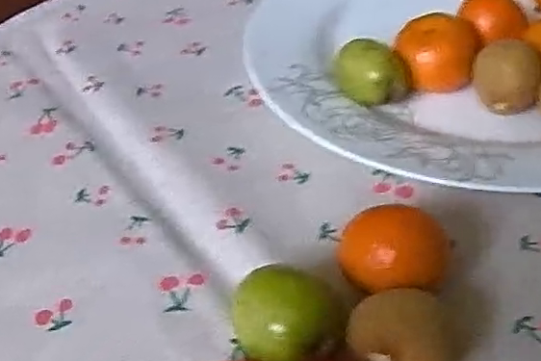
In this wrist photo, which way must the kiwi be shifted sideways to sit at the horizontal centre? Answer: left
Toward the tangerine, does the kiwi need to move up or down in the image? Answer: up
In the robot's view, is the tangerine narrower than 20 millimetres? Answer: No
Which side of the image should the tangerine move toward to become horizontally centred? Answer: left
